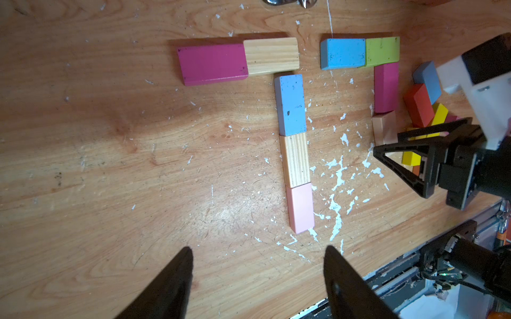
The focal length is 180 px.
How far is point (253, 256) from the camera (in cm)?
22.8
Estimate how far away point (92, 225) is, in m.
0.162
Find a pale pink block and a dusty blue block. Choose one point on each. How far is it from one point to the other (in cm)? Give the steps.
Pale pink block: at (300, 207), depth ≈ 22.6 cm
Dusty blue block: at (288, 83), depth ≈ 19.2 cm
Difference in the image plane ≈ 13.6 cm
Depth difference = 22.6 - 19.2 = 3.4 cm
Total distance = sqrt(difference in the image plane^2 + depth difference^2) = sqrt(13.6^2 + 3.4^2) = 14.0 cm
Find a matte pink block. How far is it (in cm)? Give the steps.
Pixel: (210, 63)
Opposite edges: (181, 67), (246, 59)
Size in the image = sqrt((246 - 181)^2 + (67 - 59)^2) = 65 px
True size ≈ 5.9 cm
Depth = focal length * true size / size in the image = 180 * 5.9 / 65 = 16.3 cm
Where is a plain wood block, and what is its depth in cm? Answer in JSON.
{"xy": [272, 54], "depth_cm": 18.1}
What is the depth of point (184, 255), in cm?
8.6
